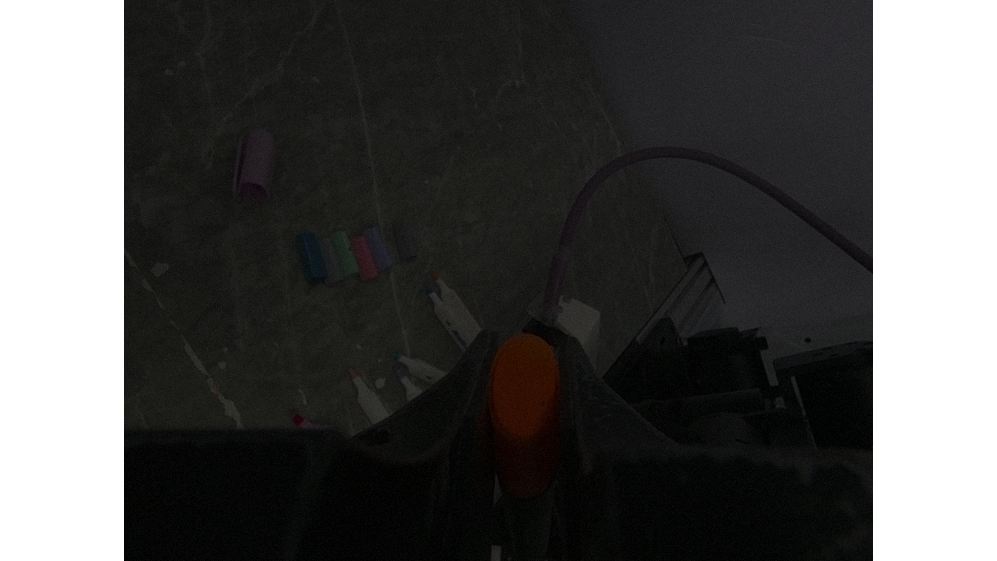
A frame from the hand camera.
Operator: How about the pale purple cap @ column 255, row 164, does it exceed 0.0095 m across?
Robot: yes
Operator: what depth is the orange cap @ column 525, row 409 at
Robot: 0.10 m
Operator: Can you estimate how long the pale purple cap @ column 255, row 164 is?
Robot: 0.04 m
